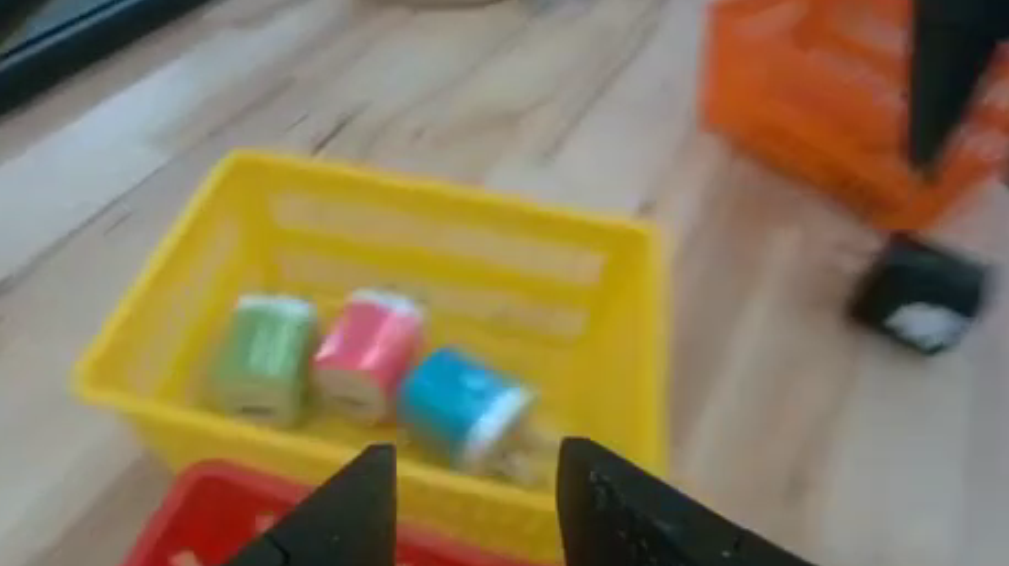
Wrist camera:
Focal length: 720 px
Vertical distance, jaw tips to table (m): 0.11
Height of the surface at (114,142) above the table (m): 0.00
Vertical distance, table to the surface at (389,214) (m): 0.05
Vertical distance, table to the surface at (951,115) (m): 0.12
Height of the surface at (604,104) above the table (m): 0.00
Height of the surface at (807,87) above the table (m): 0.05
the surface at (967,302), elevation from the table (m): 0.03
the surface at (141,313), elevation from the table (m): 0.05
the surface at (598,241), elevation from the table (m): 0.05
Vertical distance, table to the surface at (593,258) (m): 0.04
